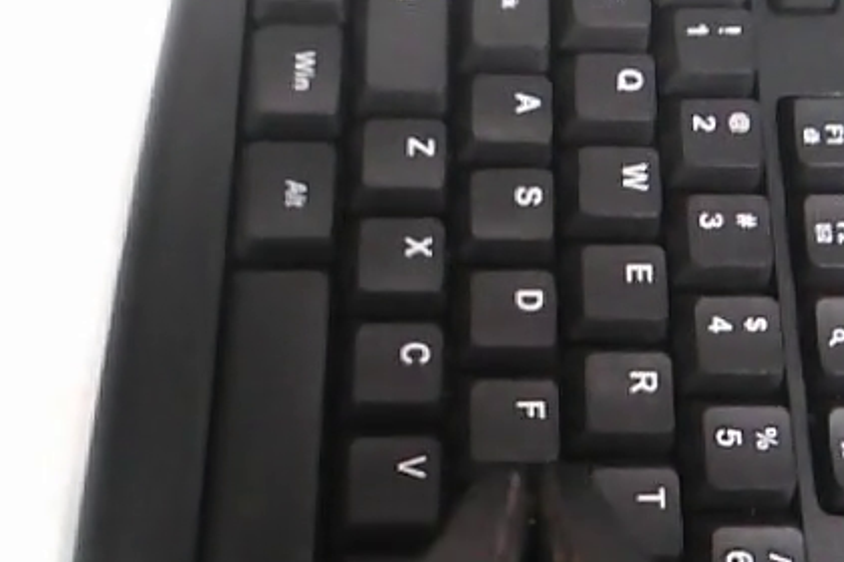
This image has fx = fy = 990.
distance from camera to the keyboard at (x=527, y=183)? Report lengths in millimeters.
173
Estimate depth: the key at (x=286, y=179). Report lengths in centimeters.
17
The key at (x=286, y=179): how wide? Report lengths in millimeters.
17
